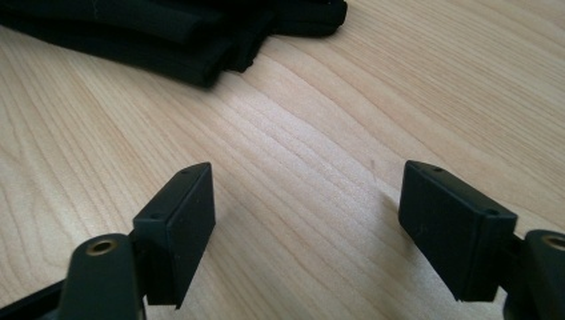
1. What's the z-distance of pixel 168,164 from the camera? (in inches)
4.7 inches
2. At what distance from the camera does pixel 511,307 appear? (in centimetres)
6.0 centimetres
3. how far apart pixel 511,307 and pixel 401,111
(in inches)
3.4 inches
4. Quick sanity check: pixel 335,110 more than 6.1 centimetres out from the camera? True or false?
true
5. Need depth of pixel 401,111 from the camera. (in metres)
0.128 metres
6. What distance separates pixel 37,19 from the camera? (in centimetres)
15.0 centimetres
